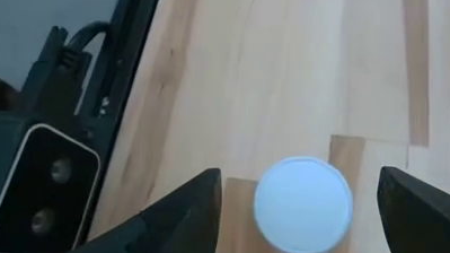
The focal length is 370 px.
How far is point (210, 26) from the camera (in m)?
0.189
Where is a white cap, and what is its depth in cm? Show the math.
Location: (303, 198)
Endpoints: (254, 206), (352, 206)
Size in pixels = 352 − 254 = 98 px
True size ≈ 2.5 cm
Distance from the camera = focal length × true size / size in pixels = 370 × 2.5 / 98 = 9.4 cm
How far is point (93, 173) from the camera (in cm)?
14.8
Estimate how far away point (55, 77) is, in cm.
14.0
